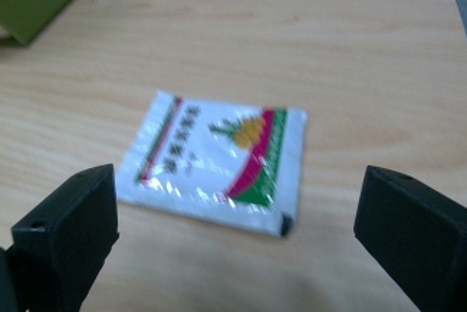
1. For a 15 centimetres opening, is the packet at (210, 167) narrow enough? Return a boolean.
true
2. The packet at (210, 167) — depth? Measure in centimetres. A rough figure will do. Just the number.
14
